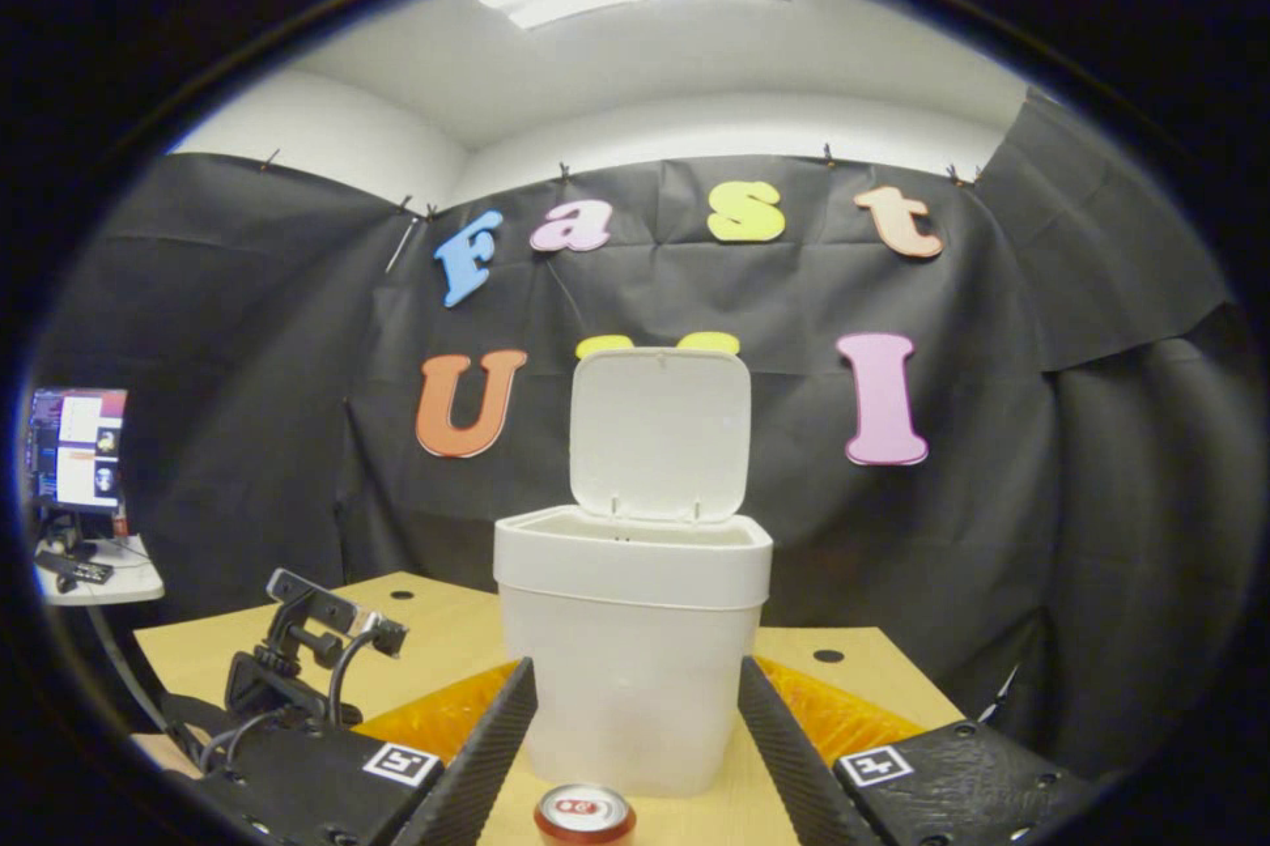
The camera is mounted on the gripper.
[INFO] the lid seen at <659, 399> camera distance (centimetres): 43.3
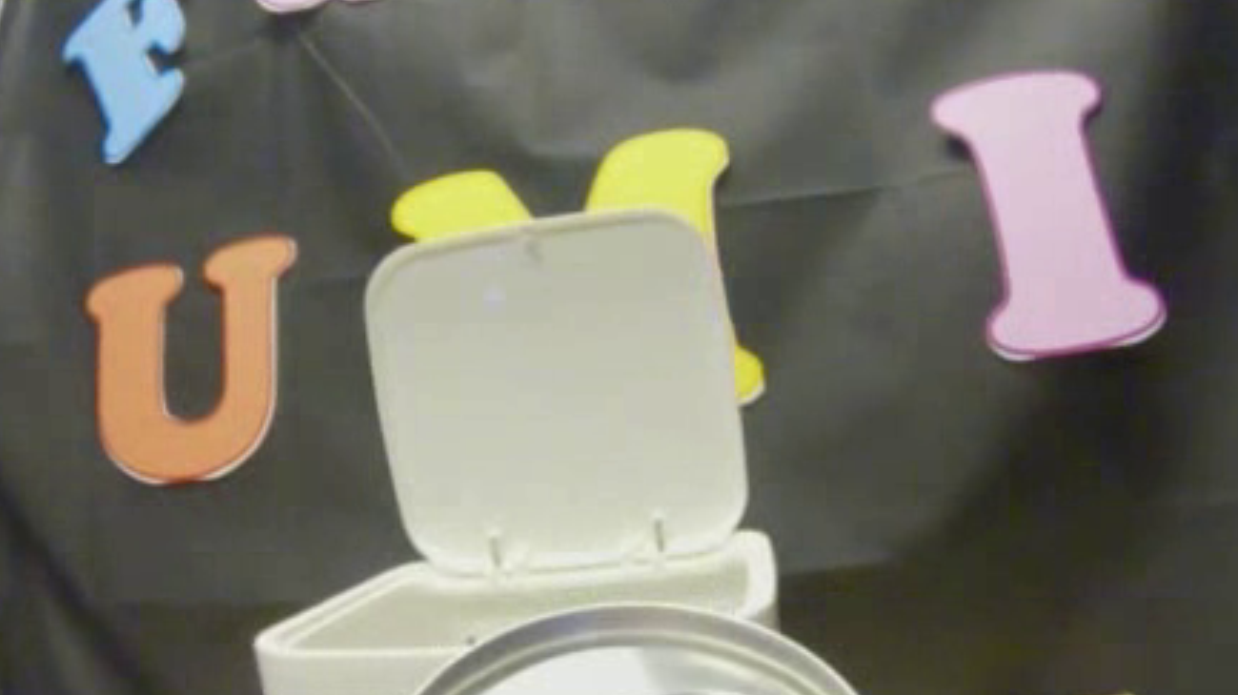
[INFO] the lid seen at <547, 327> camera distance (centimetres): 46.7
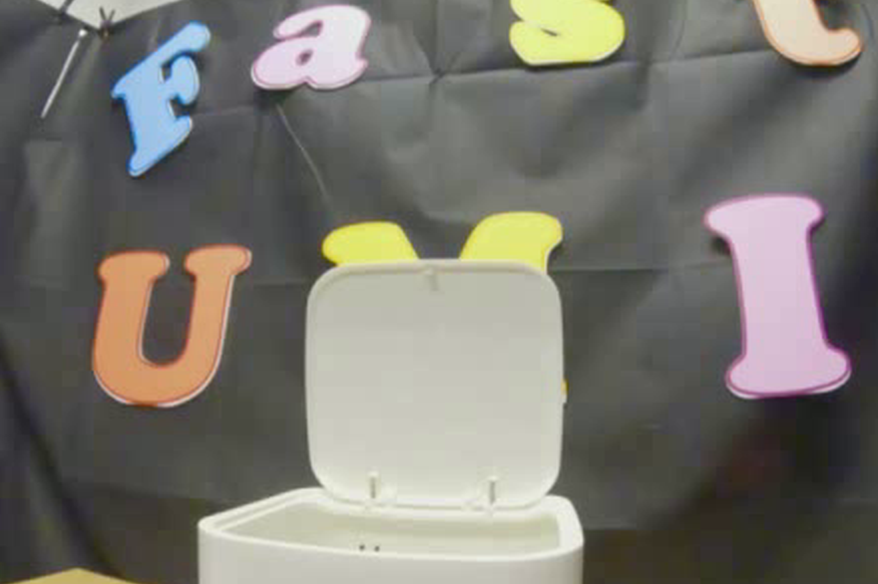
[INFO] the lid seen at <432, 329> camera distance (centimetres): 46.7
